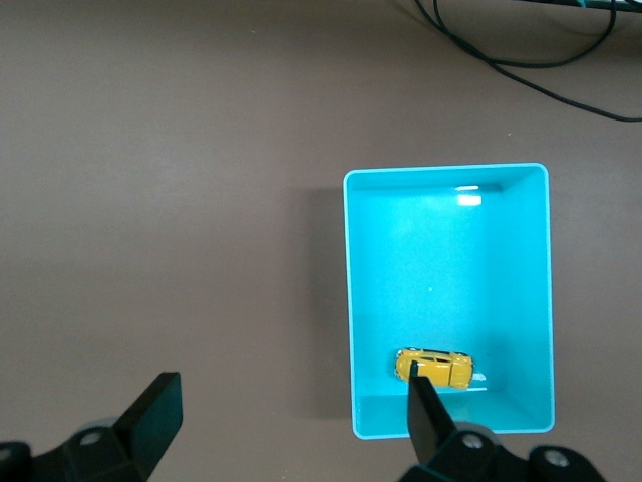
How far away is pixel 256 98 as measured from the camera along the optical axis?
1.817 ft

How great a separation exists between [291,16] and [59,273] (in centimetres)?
50.0

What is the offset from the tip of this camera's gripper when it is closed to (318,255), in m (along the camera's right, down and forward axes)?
(0.004, -0.041, 0.391)

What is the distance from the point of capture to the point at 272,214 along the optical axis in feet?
1.82

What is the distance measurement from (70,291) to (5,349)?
12.8 centimetres

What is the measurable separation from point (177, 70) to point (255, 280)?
1.056 feet

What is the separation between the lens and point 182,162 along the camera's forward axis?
55.6cm

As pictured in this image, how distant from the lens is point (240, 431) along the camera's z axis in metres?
0.56

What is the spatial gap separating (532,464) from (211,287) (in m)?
0.51

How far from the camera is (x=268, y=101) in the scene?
0.55 m

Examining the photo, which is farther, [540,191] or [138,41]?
[138,41]

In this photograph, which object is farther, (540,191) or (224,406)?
(224,406)

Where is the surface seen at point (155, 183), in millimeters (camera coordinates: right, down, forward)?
(-241, -85, 556)

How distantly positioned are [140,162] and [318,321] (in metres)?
0.34

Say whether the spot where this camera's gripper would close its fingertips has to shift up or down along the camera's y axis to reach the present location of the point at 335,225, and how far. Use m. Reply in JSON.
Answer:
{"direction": "up", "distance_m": 0.084}

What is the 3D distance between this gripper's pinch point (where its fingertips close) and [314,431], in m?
0.45

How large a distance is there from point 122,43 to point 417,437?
638mm

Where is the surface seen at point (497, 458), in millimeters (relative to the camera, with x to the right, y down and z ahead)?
(45, 56, 100)

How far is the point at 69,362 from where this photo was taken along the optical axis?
56.0 cm

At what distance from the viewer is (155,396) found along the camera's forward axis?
0.423ft

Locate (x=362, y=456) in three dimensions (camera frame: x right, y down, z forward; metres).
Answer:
(0.057, 0.309, 0.557)

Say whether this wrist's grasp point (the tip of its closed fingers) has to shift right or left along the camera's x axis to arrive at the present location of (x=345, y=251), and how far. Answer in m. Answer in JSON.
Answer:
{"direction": "right", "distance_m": 0.042}

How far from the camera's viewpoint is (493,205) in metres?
0.55

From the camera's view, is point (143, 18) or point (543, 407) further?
point (143, 18)

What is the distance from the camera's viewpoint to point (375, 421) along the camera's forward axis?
0.49 metres
